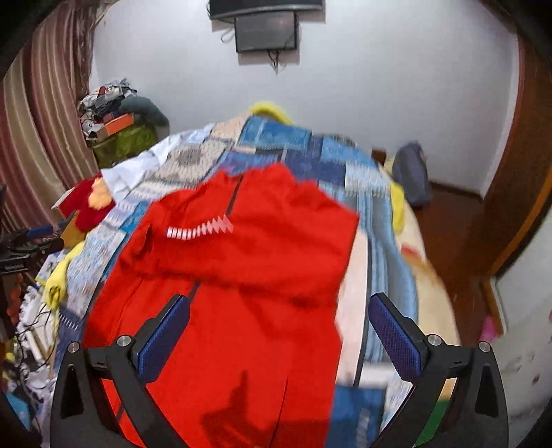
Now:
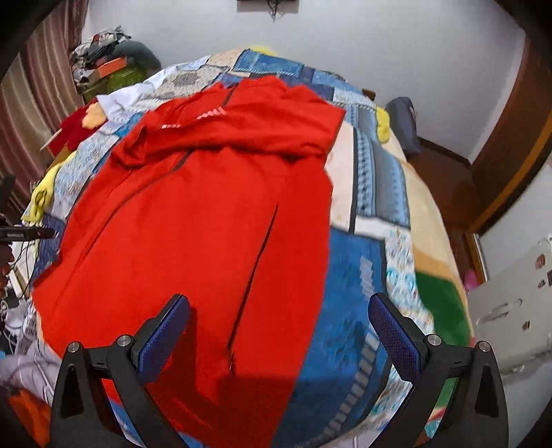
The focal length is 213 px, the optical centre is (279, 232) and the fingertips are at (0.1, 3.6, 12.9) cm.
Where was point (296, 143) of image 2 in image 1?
[307, 290]
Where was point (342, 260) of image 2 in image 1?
[344, 416]
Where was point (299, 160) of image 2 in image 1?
[309, 305]
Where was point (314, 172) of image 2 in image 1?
[324, 329]
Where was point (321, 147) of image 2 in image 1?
[333, 287]
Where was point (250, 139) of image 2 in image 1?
[259, 281]
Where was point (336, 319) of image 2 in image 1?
out of view
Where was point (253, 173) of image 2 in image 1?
[264, 331]
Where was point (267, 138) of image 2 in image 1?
[277, 281]
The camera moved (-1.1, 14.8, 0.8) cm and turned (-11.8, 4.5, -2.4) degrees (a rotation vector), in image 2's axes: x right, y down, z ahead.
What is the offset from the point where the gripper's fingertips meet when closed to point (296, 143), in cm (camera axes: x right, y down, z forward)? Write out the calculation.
Match in image 1: (307, 290)
Lens distortion: too large to triangulate
Depth by eye ≈ 29.3 cm
Right of the camera ≈ 2.6 cm
Down from the camera ≈ -13.0 cm
Offset = (right, down, depth) − fingertips = (2.6, -13.0, 29.3) − (0.1, 3.6, 12.9) = (2.5, -16.6, 16.4) cm
Between the fingers? no
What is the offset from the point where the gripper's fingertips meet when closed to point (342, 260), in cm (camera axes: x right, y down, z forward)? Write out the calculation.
Match in image 1: (344, 416)
Lens distortion: too large to triangulate
Depth by eye ≈ 20.0 cm
Right of the camera ≈ 6.2 cm
Down from the camera ≈ 2.8 cm
Offset = (right, down, depth) − fingertips = (6.2, 2.8, 20.0) − (0.1, 3.6, 12.9) = (6.1, -0.8, 7.1) cm
Between the fingers? no
